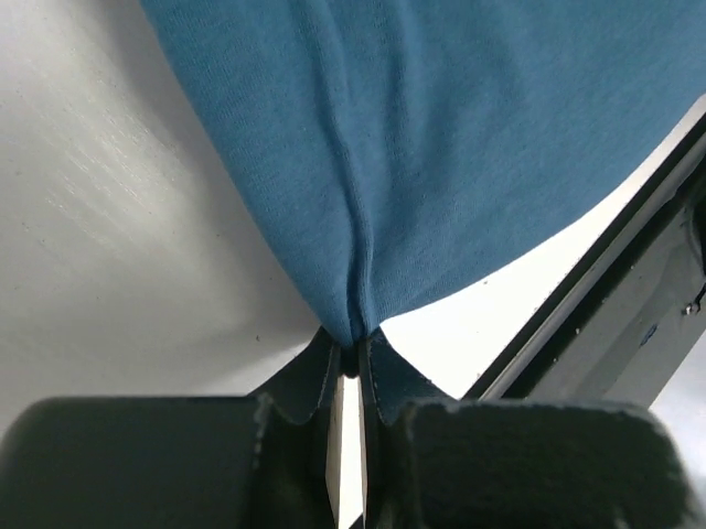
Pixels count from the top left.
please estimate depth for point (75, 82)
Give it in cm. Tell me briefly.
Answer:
Depth: 9.6 centimeters.
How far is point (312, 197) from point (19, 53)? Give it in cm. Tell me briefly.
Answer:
approx 7.2 centimeters
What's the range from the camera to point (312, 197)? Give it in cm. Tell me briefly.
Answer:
The depth is 12.4 centimeters.
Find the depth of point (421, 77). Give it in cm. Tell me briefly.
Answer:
Point (421, 77) sits about 13.0 centimeters away.
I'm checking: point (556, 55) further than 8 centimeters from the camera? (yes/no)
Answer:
yes
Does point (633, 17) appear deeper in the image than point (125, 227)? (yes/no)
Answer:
yes
